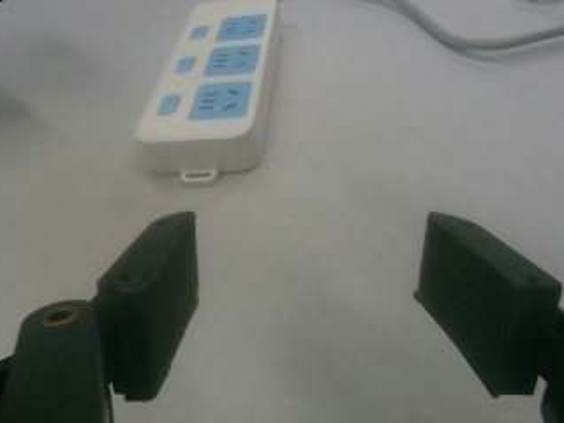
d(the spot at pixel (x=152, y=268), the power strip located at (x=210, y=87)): 7.3 inches
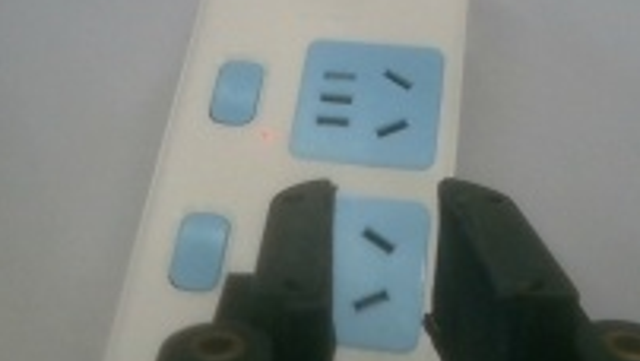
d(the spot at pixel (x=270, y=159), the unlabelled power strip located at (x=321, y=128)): 0.6 inches
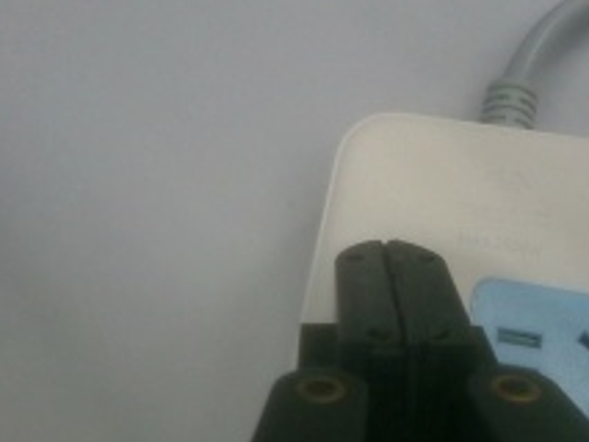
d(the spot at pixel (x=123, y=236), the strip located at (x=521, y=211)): 3.8 inches
